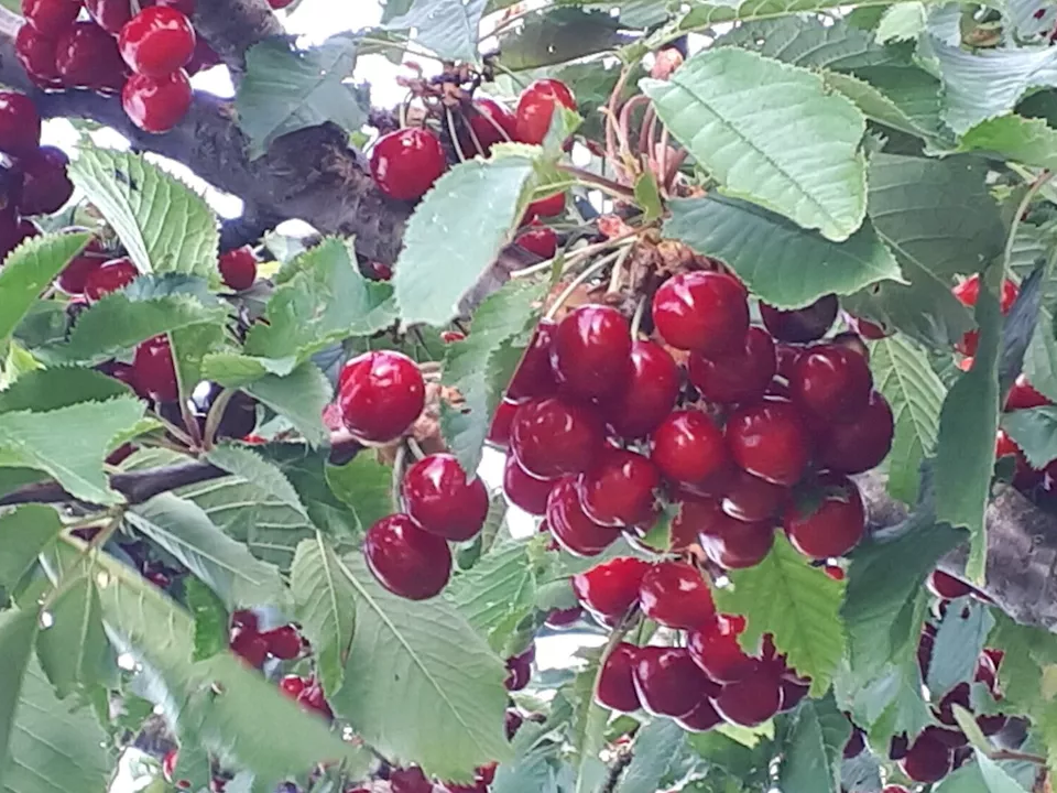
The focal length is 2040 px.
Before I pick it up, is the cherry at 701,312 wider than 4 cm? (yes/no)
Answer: No
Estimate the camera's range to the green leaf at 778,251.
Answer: About 48.3 cm
